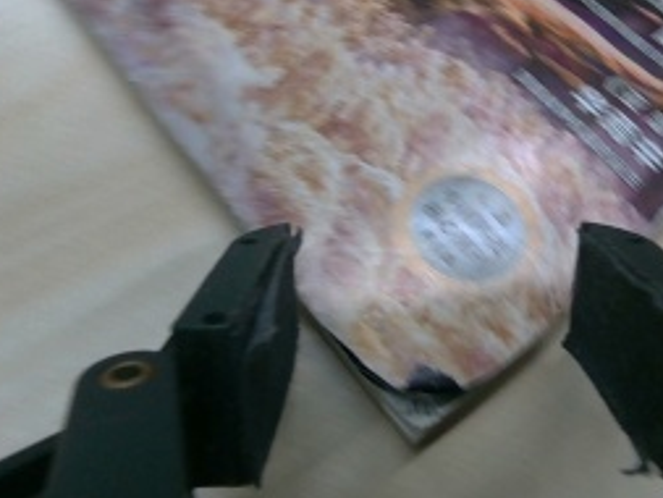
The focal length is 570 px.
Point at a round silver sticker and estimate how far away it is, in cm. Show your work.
Location: (465, 218)
Opposite edges: (412, 228), (525, 228)
Apparent size = 525 − 412 = 113 px
Actual size ≈ 2.1 cm
Distance from the camera = focal length × actual size ÷ apparent size = 570 × 2.1 ÷ 113 = 10.6 cm
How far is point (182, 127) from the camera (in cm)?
12.6
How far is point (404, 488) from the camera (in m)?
0.10
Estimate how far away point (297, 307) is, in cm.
10.3
